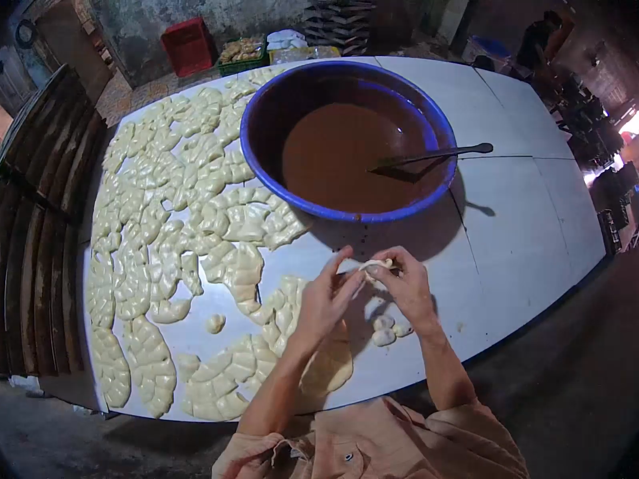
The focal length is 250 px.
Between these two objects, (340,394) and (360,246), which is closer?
(340,394)

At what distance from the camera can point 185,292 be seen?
1.476ft

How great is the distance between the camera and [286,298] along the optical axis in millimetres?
458

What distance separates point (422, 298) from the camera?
32.6 cm

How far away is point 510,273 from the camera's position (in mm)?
495

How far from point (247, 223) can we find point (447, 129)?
472 millimetres

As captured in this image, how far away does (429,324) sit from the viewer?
321 millimetres

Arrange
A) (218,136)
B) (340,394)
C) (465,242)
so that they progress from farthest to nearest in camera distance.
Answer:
(218,136), (465,242), (340,394)

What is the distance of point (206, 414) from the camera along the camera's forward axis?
14.64 inches

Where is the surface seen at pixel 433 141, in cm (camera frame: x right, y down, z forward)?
(25.1, -21.4, 46.7)

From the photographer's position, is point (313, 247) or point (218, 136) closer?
point (313, 247)

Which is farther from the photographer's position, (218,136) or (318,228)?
(218,136)

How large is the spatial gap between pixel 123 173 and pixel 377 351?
2.696 feet

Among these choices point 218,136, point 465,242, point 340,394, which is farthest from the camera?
point 218,136

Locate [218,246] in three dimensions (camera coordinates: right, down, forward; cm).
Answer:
(-20.9, 1.5, 48.2)

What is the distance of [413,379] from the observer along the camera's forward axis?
417mm

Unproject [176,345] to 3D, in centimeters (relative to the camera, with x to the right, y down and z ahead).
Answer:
(-29.7, 22.2, 41.4)

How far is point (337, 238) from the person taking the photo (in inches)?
19.71

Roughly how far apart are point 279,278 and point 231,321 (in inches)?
5.14

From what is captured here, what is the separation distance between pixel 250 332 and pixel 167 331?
7.54 inches

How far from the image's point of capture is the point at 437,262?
1.633 ft

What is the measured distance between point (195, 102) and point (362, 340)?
0.797 m

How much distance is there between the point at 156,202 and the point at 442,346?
67.7 centimetres
